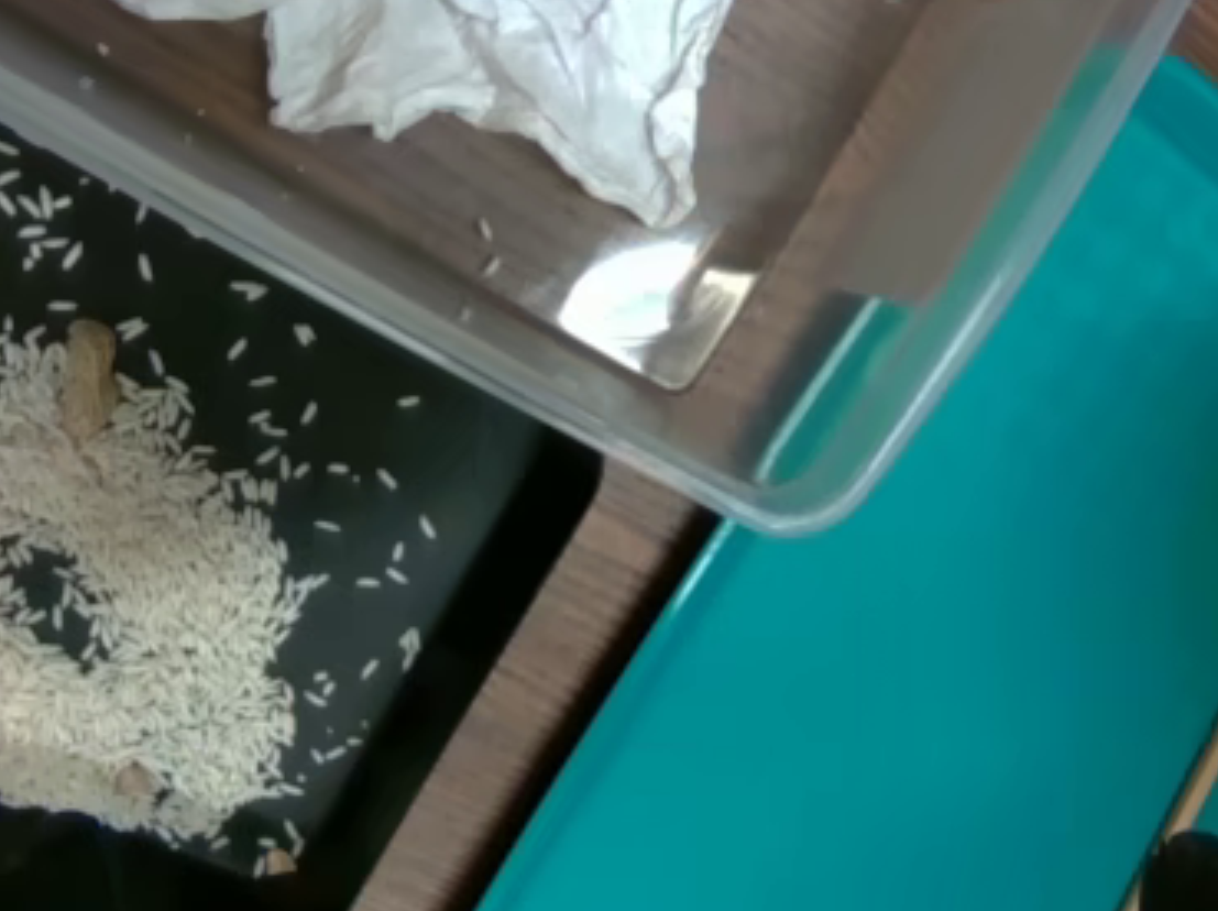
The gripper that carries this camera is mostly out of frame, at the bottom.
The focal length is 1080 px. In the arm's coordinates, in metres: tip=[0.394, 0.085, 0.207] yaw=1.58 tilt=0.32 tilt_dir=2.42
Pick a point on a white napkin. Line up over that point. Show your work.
White napkin: at (503, 11)
Going straight down, the gripper lands at: (464, 454)
Error right in the picture ≈ 0.011 m
Error up in the picture ≈ 0.112 m
Picture right, in the arm's axes = (cos(yaw), sin(yaw)) = (cos(1.58), sin(1.58)) = (-0.009, 1.000)
Picture up, in the arm's axes = (-sin(yaw), cos(yaw)) = (-1.000, -0.009)
Move = error right × picture right + error up × picture up = 0.011 × (-0.009, 1.000) + 0.112 × (-1.000, -0.009) = (-0.112, 0.010) m
New position = tip + move = (0.394, 0.085) + (-0.112, 0.010) = (0.282, 0.095) m
Length of the move = √((-0.112)² + 0.010²) = 0.112 m
Already lined up (within 0.02 m)? 0.112 ≥ 0.02, so no
